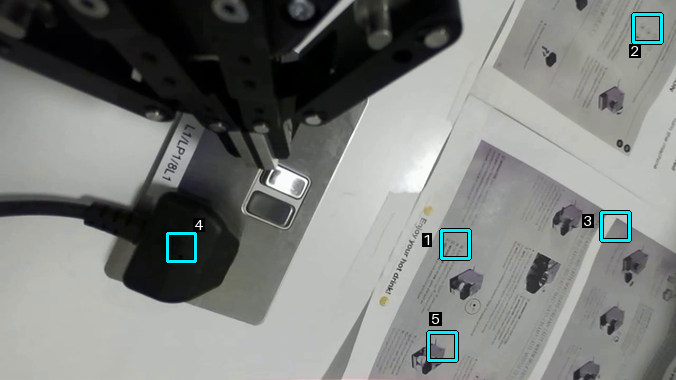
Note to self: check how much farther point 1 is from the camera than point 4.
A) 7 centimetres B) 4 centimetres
A
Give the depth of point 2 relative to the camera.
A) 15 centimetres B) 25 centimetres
B
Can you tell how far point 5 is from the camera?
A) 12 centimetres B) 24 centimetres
B
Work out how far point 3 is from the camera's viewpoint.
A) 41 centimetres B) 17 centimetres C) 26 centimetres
C
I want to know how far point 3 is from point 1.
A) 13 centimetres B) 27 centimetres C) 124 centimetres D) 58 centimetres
A
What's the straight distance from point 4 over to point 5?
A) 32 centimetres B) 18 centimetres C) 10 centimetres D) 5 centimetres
B
